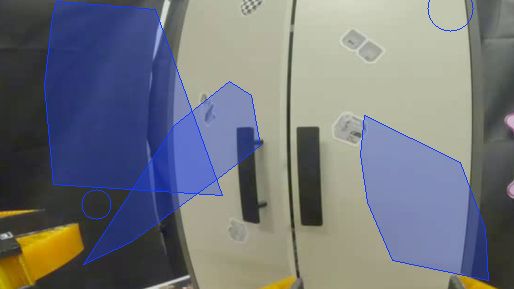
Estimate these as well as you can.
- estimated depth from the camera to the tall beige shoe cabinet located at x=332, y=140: 13.3 inches.
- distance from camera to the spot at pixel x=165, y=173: 45.1 inches.
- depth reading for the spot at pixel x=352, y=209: 13.2 inches.
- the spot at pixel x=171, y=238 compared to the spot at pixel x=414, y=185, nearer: The spot at pixel x=414, y=185.
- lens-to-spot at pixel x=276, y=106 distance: 15.0 inches.
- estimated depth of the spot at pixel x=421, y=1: 11.6 inches.
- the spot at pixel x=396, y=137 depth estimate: 12.3 inches.
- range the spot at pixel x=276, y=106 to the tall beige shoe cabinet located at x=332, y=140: 3.5 inches.
